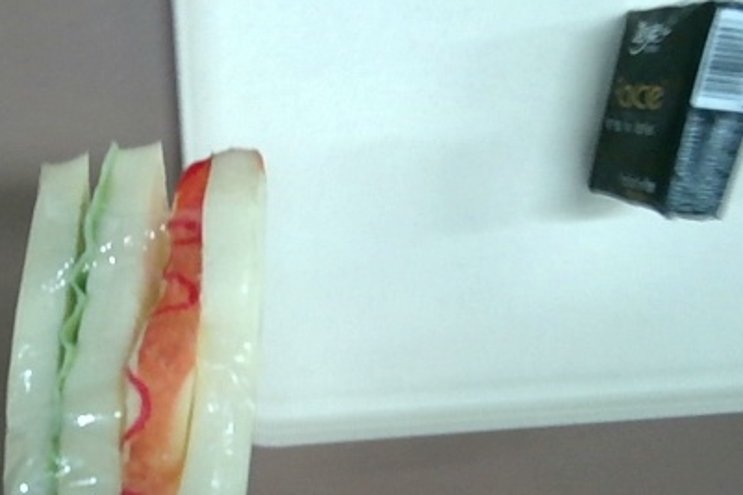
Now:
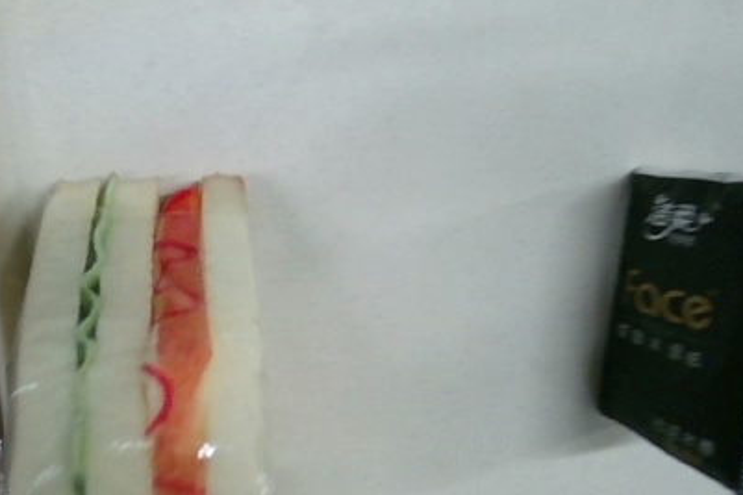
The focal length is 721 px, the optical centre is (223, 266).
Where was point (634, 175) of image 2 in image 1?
[629, 12]
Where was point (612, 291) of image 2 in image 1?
[606, 100]
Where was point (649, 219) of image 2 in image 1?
[634, 40]
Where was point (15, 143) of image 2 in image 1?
out of view
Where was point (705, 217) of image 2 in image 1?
[666, 31]
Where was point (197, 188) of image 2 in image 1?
moved
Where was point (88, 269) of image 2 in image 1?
moved
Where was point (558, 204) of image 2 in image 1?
[572, 33]
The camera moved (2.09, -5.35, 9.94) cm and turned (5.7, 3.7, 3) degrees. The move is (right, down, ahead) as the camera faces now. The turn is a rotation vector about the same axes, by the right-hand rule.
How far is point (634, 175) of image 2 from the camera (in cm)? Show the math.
Match in image 1: (629, 12)
Lens distortion: small
With the camera's turn undone = (629, 12) rotated by (-5.7, -3.7, -3) degrees = (548, 79)
Disparity in y = 79 − 175 = -96 px
Pixels from centre = 79 − 266 = -187 px
Depth = (focal length × move down − pixels from centre × move ahead) / disparity = (721 × (-5.35) − (-187) × 9.94) / (-96) = (-3857.35 − (-1858.78)) / (-96) = -1998.57 / (-96) = 20.8 cm
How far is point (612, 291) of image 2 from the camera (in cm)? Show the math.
Match in image 1: (606, 100)
Lens distortion: small
With the camera's turn undone = (606, 100) rotated by (-5.7, -3.7, -3) degrees = (535, 160)
Disparity in y = 160 − 291 = -131 px
Pixels from centre = 160 − 266 = -106 px
Depth = (focal length × move down − pixels from centre × move ahead) / disparity = (721 × (-5.35) − (-106) × 9.94) / (-131) = (-3857.35 − (-1053.64)) / (-131) = -2803.71 / (-131) = 21.4 cm
